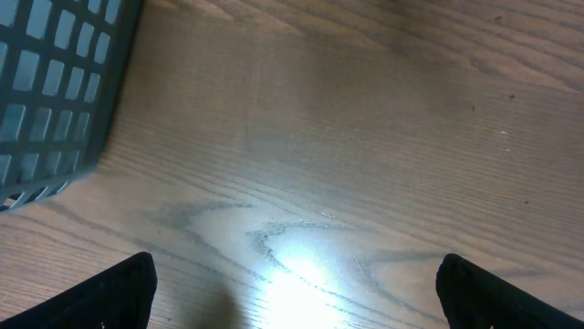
<question>Please give distance of the surface at (330, 64) from the surface at (100, 80). (in cm)</question>
<answer>approx. 21.7 cm</answer>
<question>Between the surface at (6, 188) and the surface at (144, 128), what's the distance? (in cm)</question>
<answer>approx. 12.6 cm</answer>
<question>Does the gap between the lens and the surface at (422, 187) exceed 20 cm? (yes/no)</question>
<answer>yes</answer>
<question>How much greater is the camera distance to the surface at (431, 188) than to the surface at (6, 188)? (in cm)</question>
<answer>approx. 8.9 cm</answer>
